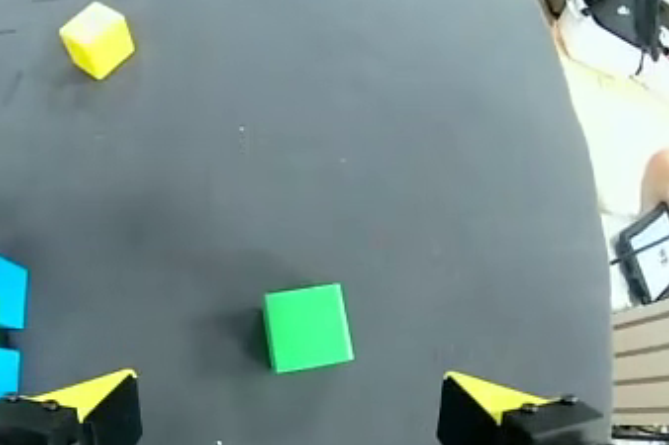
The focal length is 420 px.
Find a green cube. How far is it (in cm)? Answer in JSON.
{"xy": [305, 325], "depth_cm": 15.2}
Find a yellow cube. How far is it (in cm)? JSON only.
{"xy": [95, 34], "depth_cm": 19.6}
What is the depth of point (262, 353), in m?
0.176
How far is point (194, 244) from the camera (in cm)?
19.1
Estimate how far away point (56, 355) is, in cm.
16.8
